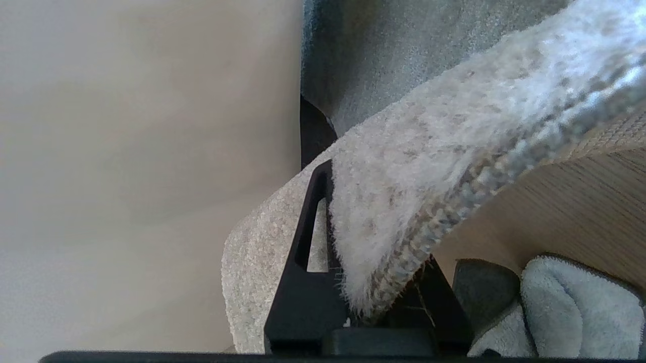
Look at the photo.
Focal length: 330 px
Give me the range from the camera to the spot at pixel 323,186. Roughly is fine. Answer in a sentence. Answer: Seen from the camera, the spot at pixel 323,186 lies at a depth of 11 cm.
